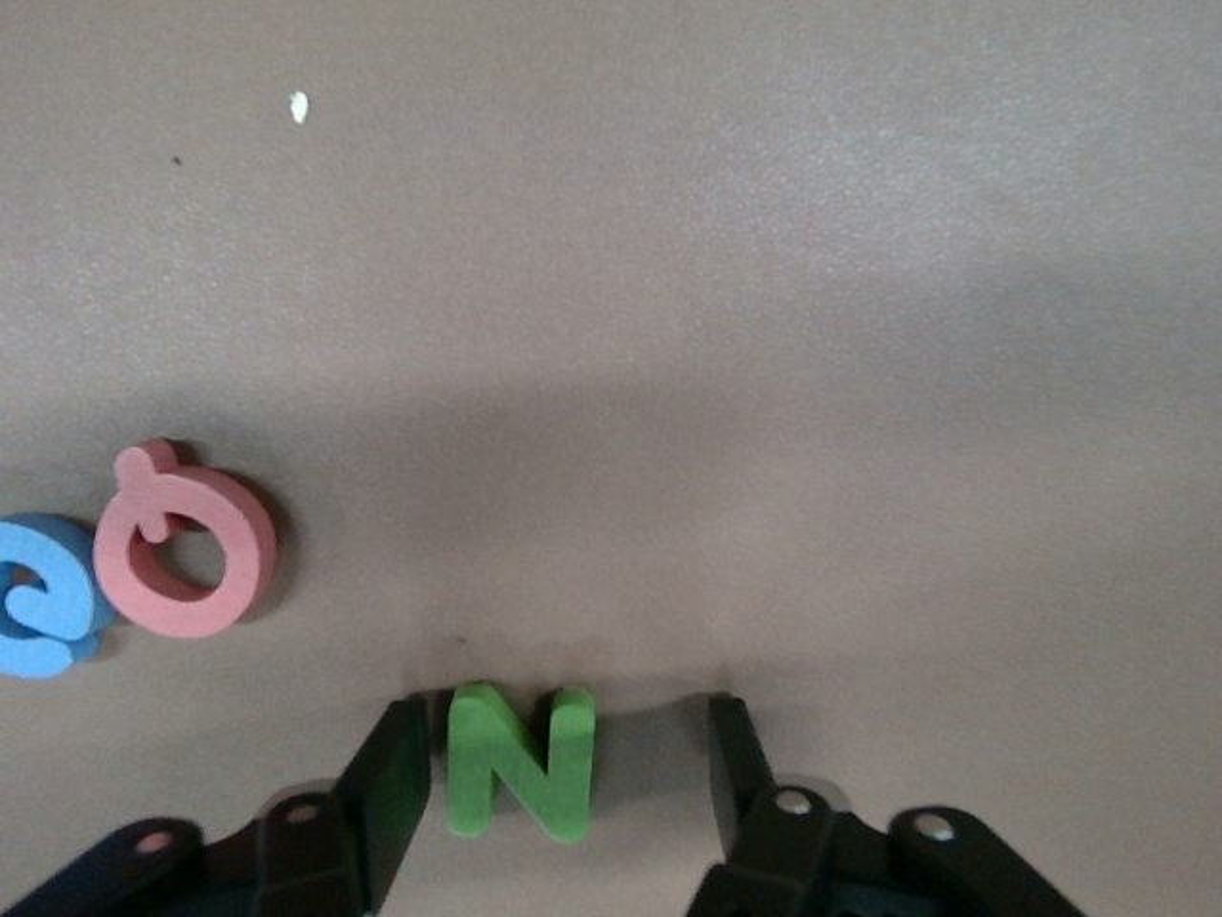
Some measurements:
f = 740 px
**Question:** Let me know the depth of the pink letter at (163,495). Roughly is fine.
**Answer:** Around 14 centimetres.

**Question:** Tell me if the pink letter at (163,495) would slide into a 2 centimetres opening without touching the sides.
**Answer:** No.

